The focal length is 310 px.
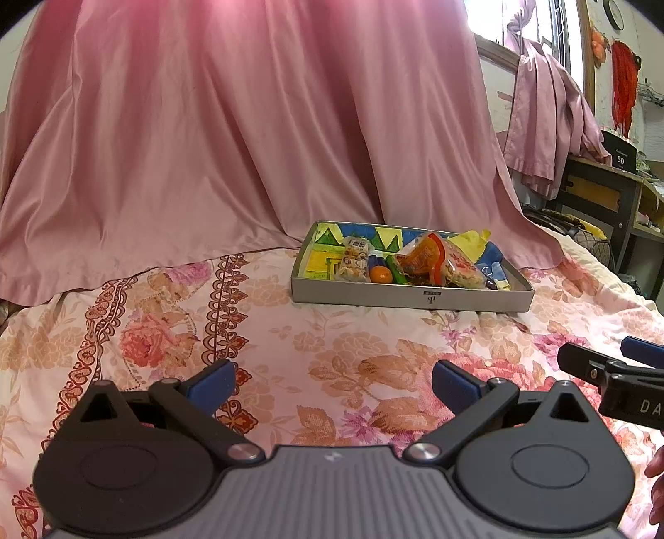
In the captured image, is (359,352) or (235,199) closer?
(359,352)

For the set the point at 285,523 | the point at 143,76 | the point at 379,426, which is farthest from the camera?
the point at 143,76

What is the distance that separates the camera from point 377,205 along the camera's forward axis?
625 millimetres

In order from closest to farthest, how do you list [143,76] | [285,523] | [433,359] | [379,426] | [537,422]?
[285,523] < [537,422] < [379,426] < [433,359] < [143,76]

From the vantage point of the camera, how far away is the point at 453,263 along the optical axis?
0.394 meters

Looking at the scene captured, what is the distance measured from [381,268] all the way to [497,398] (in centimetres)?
34.8

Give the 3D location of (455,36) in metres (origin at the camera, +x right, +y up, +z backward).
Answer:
(0.258, 0.533, -0.448)

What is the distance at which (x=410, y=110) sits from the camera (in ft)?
1.753

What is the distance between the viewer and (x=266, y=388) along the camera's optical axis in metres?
0.272

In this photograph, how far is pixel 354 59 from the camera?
0.456 m

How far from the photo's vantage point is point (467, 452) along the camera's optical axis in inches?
2.20

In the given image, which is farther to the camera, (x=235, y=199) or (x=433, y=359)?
(x=235, y=199)

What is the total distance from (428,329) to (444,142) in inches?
17.27

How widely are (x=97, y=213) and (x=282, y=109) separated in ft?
1.326

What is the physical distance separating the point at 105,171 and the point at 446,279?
603mm

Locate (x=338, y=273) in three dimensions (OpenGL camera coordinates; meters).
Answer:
(0.005, 0.019, -0.405)

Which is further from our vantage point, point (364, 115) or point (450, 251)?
point (364, 115)

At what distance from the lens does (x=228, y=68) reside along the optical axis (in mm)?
404

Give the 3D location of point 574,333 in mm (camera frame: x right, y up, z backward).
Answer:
(368, -70, -359)

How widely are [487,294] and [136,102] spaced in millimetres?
689

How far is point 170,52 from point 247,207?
0.387 metres

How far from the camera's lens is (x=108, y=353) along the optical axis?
0.257m

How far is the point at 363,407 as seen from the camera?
0.855 feet
